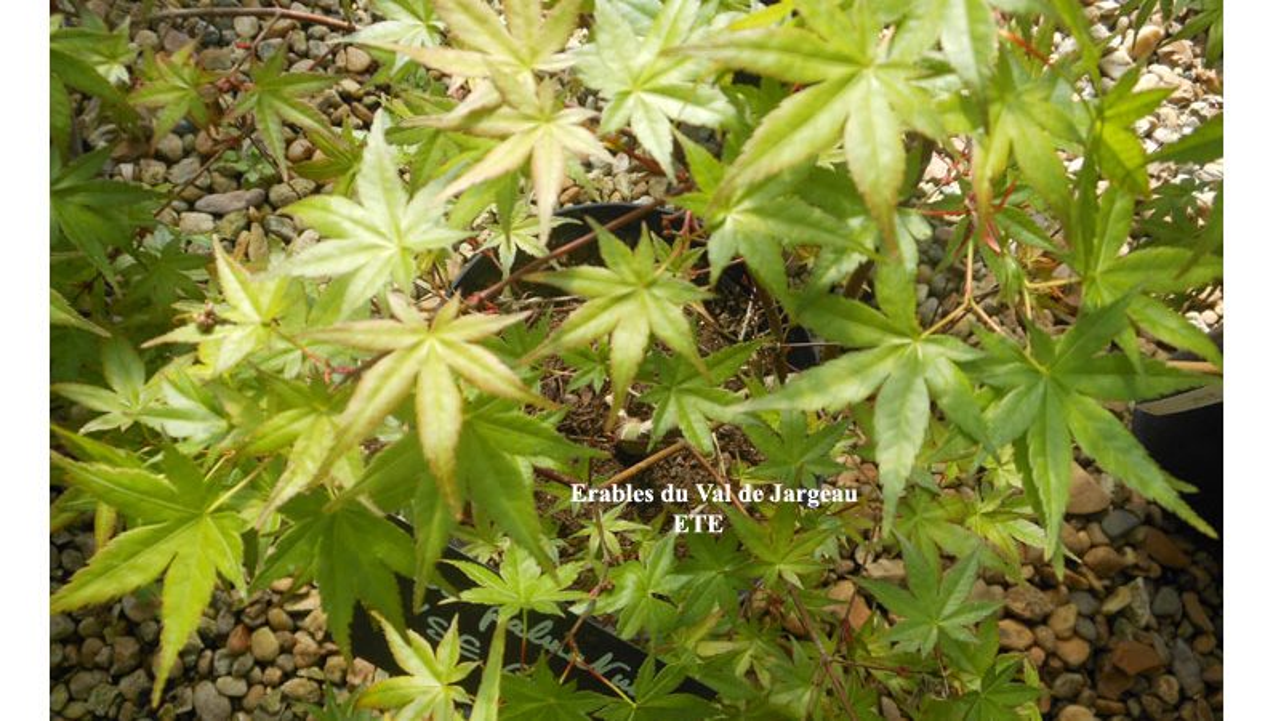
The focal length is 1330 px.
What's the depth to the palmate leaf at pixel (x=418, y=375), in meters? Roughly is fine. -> 0.35 meters
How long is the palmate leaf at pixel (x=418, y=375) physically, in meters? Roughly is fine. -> 0.08 meters
